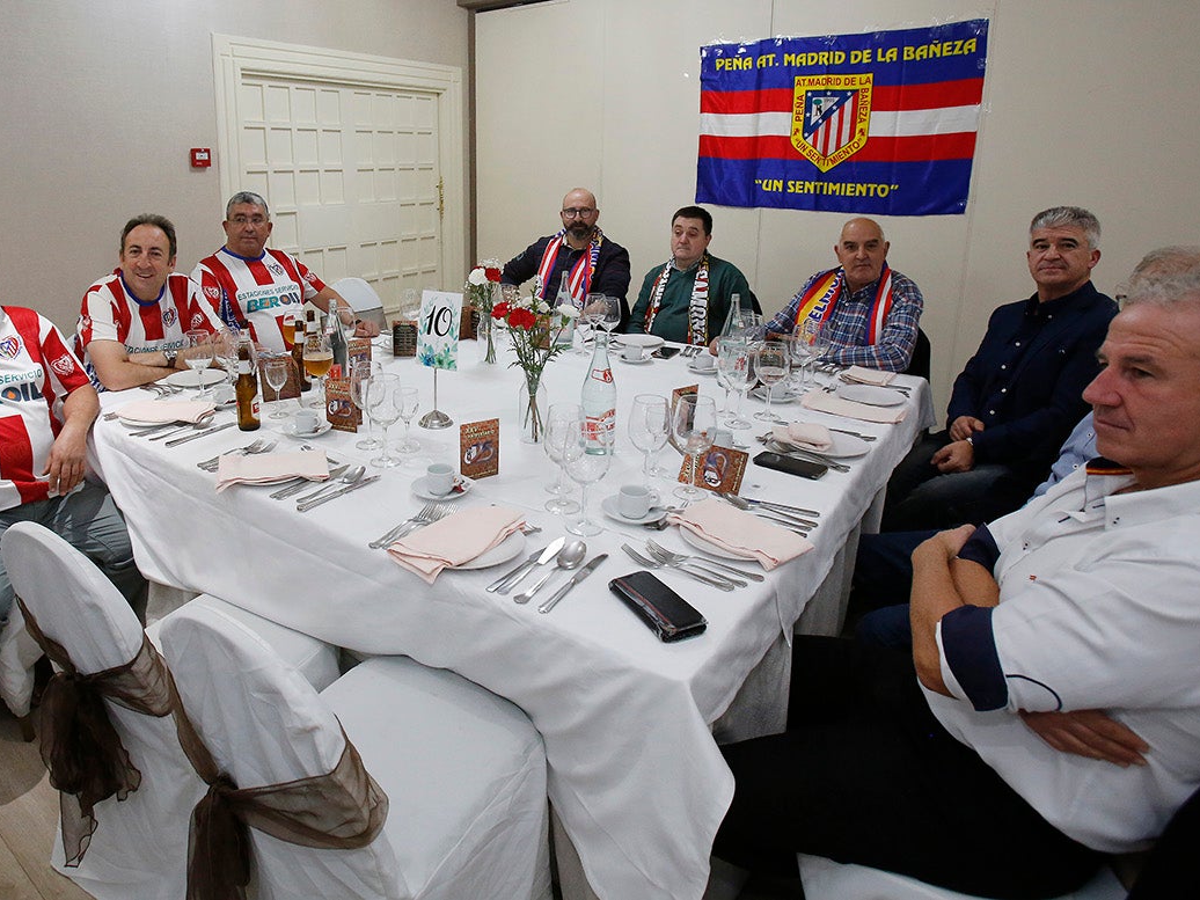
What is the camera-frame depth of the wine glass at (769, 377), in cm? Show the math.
Edges: (771, 340), (771, 422)
True size across the view ≈ 24.1 cm
Apparent size = 422 − 340 = 82 px
Focal length ≈ 820 px
Depth = focal length × true size ÷ apparent size = 820 × 24.1 ÷ 82 = 241.0 cm
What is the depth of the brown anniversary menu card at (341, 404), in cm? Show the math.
Edges: (342, 376), (344, 431)
True size across the view ≈ 15.0 cm
Apparent size = √((344 − 342)² + (431 − 376)²) = 55 px
Depth = focal length × true size ÷ apparent size = 820 × 15.0 ÷ 55 = 223.6 cm
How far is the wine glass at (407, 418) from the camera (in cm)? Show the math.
Edges: (407, 387), (408, 454)
True size across the view ≈ 17.4 cm
Apparent size = √((408 − 407)² + (454 − 387)²) = 67 px
Depth = focal length × true size ÷ apparent size = 820 × 17.4 ÷ 67 = 213.0 cm
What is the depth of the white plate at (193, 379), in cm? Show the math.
Edges: (158, 381), (228, 378)
True size across the view ≈ 22.9 cm
Apparent size = √((228 − 158)² + (381 − 378)²) = 70 px
Depth = focal length × true size ÷ apparent size = 820 × 22.9 ÷ 70 = 268.3 cm
